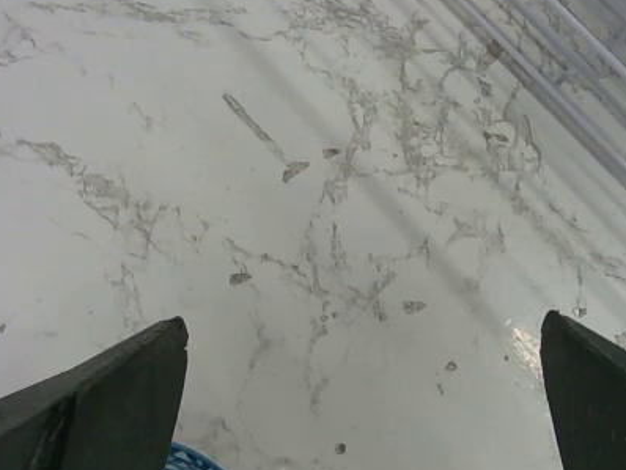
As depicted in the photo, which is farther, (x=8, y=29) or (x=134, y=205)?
(x=8, y=29)

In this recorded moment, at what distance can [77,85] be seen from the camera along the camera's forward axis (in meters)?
0.338

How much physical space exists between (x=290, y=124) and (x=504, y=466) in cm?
19.9

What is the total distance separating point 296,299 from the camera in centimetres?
30.0

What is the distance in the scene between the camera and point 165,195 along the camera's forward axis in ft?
1.043

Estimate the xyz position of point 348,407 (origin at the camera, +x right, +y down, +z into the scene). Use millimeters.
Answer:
(17, 80, 284)

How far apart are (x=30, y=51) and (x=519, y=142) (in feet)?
0.870

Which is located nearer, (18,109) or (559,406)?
(559,406)

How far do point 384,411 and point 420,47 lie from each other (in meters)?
0.194

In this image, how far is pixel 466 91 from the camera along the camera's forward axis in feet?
1.077

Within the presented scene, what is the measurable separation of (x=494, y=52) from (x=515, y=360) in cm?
16.8

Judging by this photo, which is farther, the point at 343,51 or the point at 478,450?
the point at 343,51

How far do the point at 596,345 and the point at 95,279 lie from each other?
9.81 inches

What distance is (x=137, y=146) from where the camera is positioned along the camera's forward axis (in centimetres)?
32.6

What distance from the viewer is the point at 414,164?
31.8 cm

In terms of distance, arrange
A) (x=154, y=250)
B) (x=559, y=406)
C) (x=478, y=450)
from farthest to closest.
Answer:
(x=154, y=250)
(x=478, y=450)
(x=559, y=406)

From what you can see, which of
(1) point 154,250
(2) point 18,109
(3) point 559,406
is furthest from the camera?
(2) point 18,109

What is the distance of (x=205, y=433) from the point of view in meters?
0.284

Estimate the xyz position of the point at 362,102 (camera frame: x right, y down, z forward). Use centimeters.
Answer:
(2.7, -7.0, 32.9)

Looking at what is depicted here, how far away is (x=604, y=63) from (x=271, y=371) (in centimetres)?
24.5

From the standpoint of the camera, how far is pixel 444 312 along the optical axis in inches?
11.60

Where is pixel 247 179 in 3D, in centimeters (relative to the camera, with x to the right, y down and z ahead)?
(-3.2, -2.8, 31.9)

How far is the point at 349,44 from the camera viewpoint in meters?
0.339
